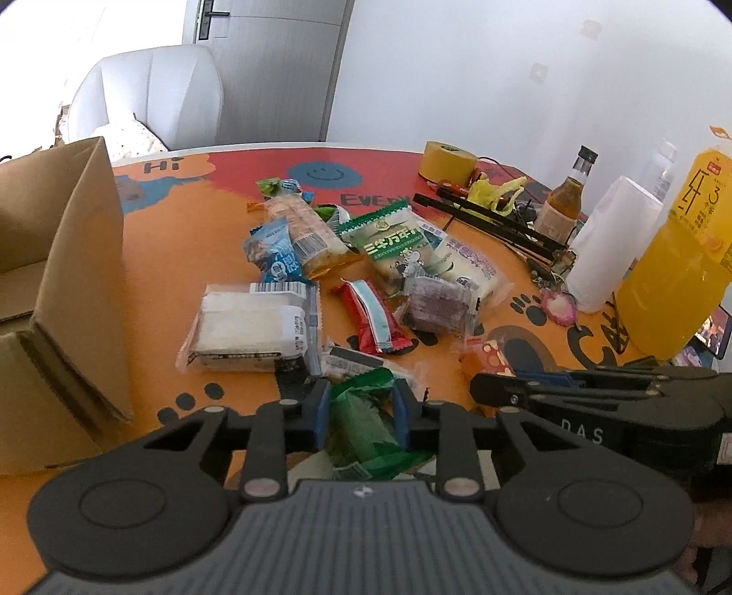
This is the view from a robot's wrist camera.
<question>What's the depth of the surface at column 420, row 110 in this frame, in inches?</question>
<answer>Maybe 43.2 in.</answer>
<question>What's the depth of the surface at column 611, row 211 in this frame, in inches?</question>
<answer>Maybe 10.2 in.</answer>
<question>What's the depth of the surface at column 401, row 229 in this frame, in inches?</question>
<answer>Maybe 10.6 in.</answer>
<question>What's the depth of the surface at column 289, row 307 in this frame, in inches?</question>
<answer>Maybe 7.7 in.</answer>
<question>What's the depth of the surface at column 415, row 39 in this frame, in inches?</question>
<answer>Maybe 39.7 in.</answer>
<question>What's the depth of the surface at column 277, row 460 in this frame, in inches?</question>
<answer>Maybe 2.7 in.</answer>
